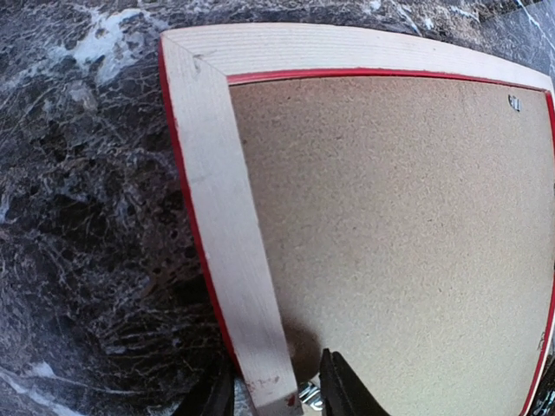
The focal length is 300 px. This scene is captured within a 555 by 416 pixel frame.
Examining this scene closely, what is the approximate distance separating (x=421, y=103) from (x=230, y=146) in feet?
0.289

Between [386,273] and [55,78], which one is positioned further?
[386,273]

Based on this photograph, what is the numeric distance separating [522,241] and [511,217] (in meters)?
0.031

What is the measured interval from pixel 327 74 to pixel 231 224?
58 mm

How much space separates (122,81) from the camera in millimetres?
78

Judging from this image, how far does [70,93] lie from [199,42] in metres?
0.044

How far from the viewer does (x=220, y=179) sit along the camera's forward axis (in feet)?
0.238

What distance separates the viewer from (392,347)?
0.365 ft

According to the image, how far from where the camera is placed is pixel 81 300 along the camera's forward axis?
7.7 cm

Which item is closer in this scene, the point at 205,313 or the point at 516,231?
the point at 205,313

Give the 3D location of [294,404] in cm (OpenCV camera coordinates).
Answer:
(0.8, 6.6, 8.5)

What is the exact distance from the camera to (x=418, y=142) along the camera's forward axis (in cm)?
11.0

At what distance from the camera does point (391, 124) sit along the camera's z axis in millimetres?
104

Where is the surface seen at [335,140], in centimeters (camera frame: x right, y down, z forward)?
(2.2, -2.3, 9.5)

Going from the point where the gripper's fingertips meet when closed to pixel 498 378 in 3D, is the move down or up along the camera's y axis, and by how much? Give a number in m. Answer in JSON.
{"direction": "down", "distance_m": 0.083}

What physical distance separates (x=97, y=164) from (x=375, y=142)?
9.3cm

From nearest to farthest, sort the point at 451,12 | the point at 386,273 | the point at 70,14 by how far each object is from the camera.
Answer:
the point at 70,14 < the point at 386,273 < the point at 451,12

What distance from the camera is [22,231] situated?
6.9cm

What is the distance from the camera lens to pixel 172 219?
0.087 metres

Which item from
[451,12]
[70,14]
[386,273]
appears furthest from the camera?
[451,12]

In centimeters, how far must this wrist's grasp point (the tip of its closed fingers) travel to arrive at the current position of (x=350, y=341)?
3.0

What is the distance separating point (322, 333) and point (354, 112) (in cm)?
7.8

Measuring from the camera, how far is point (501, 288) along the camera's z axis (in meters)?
0.147

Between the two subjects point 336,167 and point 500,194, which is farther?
point 500,194

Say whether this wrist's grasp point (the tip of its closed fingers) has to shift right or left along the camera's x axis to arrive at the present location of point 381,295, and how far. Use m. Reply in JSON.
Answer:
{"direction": "right", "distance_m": 0.040}

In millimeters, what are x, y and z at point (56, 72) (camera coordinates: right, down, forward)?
(-67, -43, 70)

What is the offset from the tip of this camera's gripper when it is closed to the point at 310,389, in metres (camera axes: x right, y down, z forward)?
(0.012, 0.013, 0.004)
